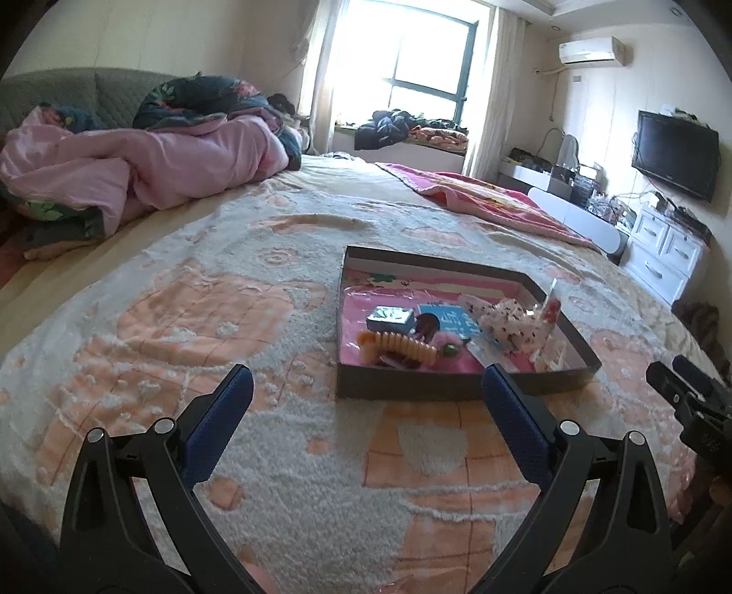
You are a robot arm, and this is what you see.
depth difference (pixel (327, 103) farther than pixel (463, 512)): 2.039 metres
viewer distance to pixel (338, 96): 2.292 metres
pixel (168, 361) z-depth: 0.204 metres
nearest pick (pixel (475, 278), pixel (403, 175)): pixel (475, 278)
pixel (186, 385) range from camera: 0.189 metres
